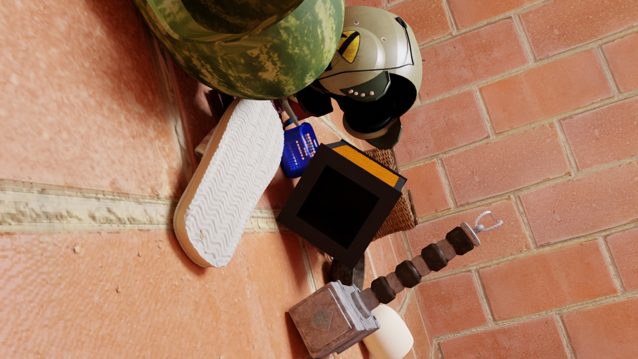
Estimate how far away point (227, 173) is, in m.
0.507
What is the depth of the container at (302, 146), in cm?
85.8
